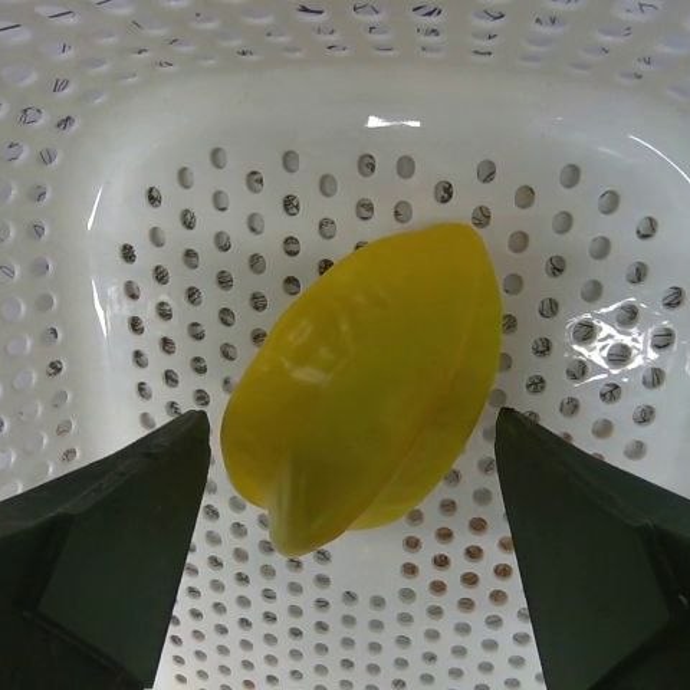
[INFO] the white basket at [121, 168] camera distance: 164 millimeters.
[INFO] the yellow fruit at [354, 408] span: 86 millimeters.
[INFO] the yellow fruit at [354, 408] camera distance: 127 millimeters.
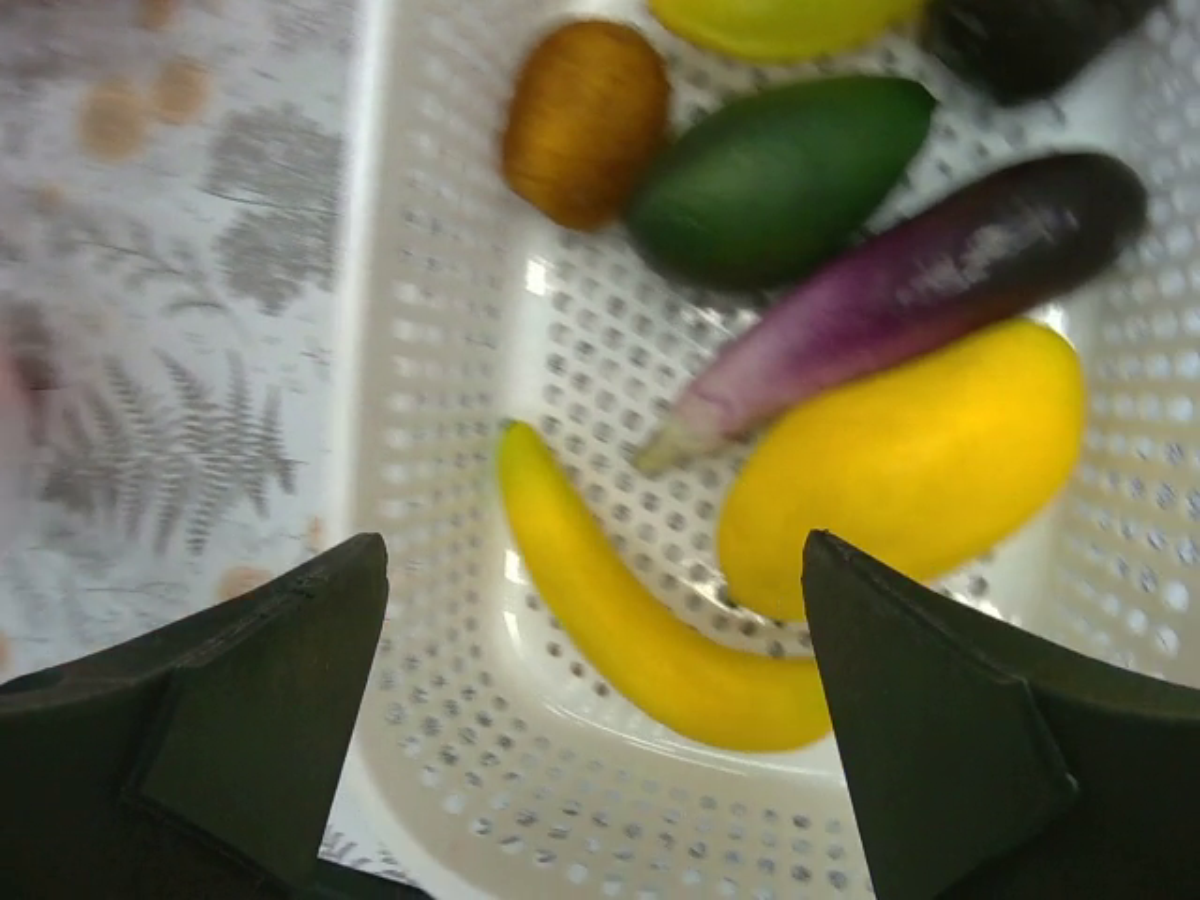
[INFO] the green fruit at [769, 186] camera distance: 207 millimeters.
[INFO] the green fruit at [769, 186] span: 93 millimeters.
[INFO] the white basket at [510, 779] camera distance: 266 millimeters.
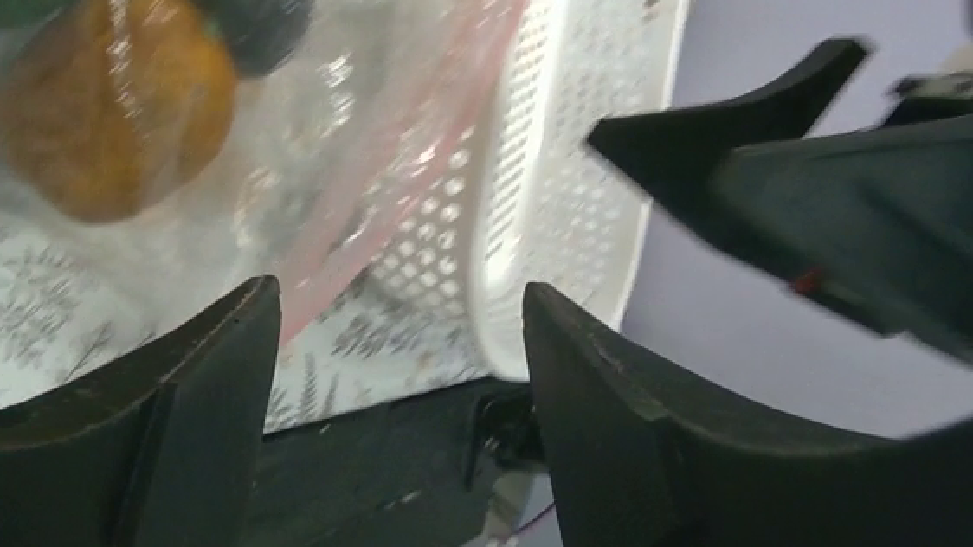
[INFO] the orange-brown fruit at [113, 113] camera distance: 178 millimeters.
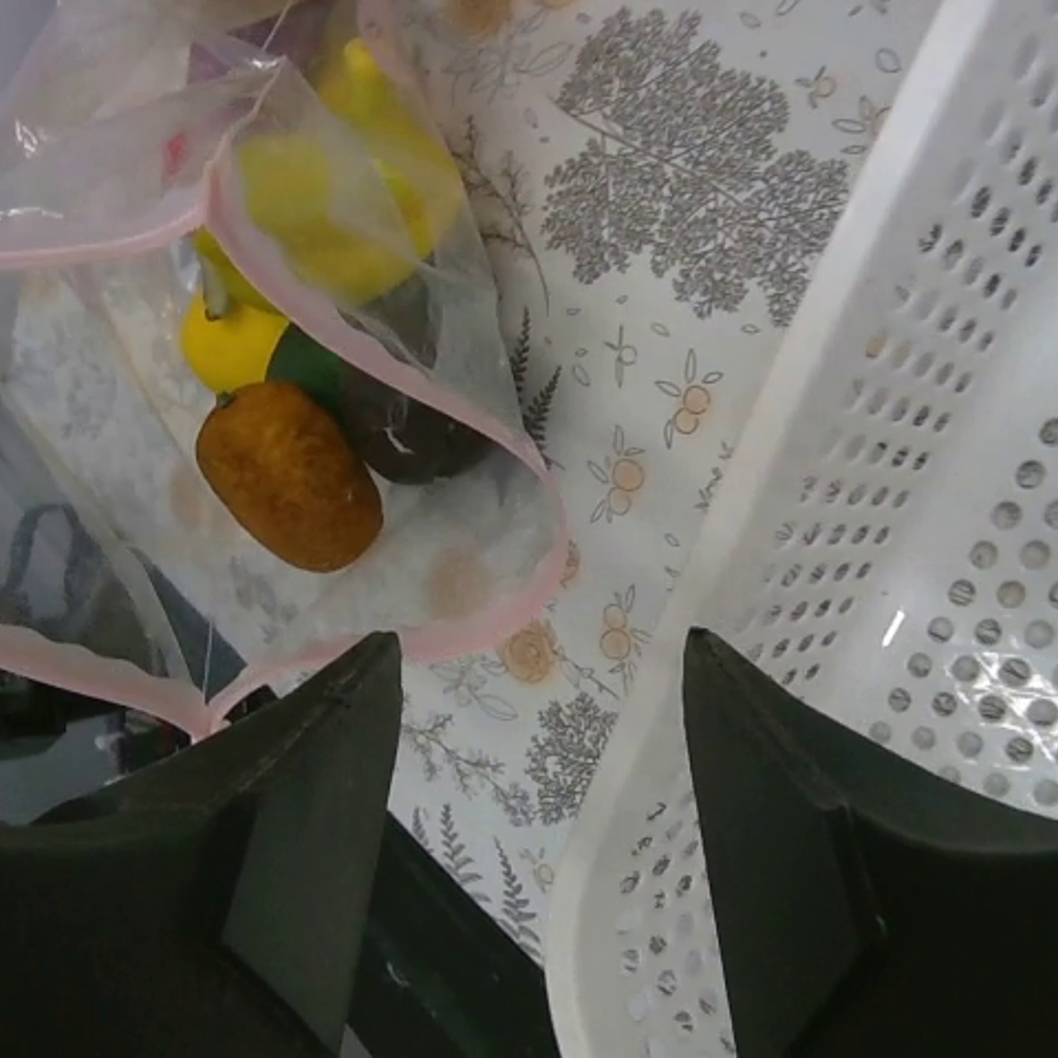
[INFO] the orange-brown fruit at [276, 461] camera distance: 273 millimeters.
